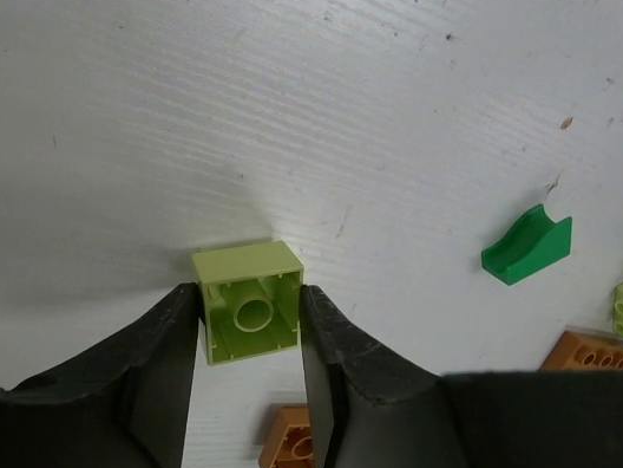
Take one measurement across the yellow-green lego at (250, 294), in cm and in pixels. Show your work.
True span ≈ 3.6 cm
Edges: (244, 246), (259, 354)
Span in pixels = √((259 − 244)² + (354 − 246)²) = 109 px
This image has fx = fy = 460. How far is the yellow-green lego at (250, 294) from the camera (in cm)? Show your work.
Depth = focal length × true span / span in pixels = 460 × 3.6 / 109 = 15.2 cm
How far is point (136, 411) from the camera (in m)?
0.079
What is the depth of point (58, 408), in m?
0.051
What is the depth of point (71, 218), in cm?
13.5
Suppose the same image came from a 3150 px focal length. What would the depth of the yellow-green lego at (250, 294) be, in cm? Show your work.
Depth = focal length × true span / span in pixels = 3150 × 3.6 / 109 = 104.0 cm
